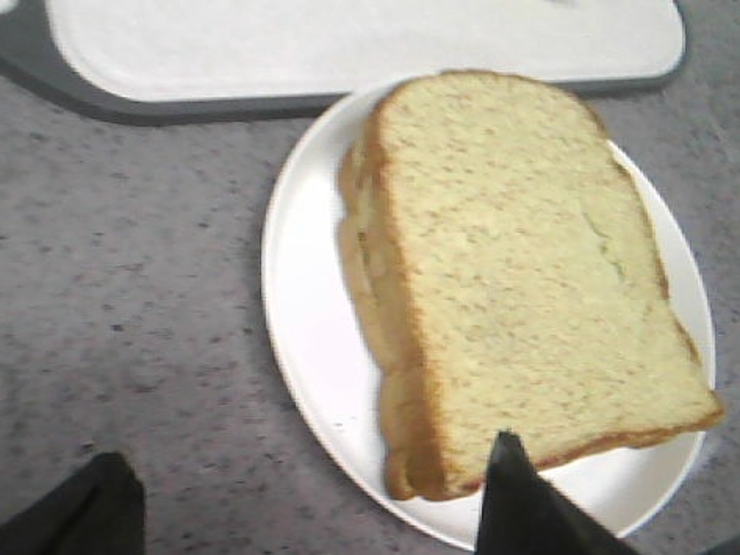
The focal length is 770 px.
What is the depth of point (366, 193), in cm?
25.8
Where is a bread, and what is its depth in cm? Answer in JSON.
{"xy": [506, 277], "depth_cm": 25.6}
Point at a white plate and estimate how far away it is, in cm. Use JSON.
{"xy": [620, 485], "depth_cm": 27.8}
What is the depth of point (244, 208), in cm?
26.8
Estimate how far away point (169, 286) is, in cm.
24.8
